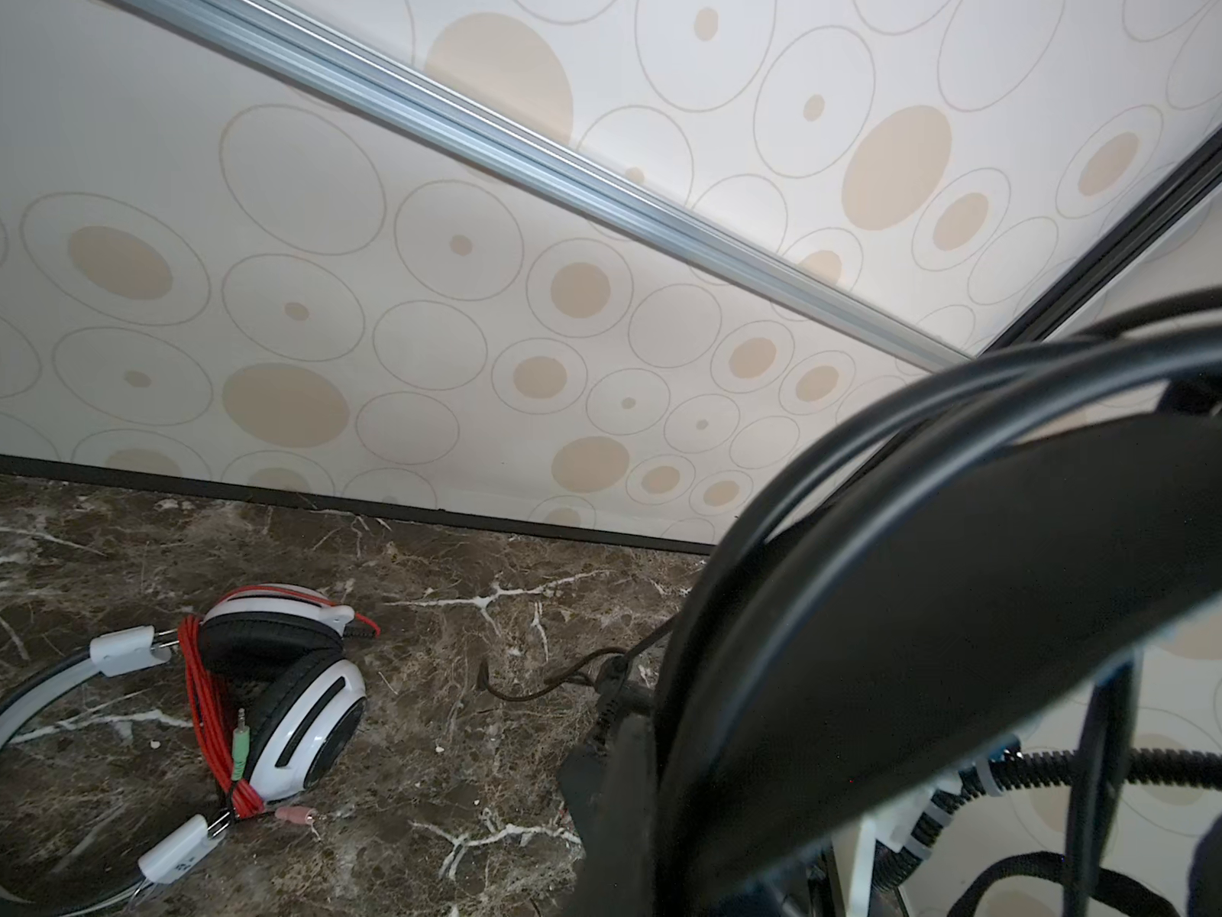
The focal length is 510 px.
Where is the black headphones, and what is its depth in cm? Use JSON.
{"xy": [271, 635], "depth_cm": 39.2}
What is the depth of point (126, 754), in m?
0.380
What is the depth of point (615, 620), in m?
0.670
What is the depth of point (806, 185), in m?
0.473
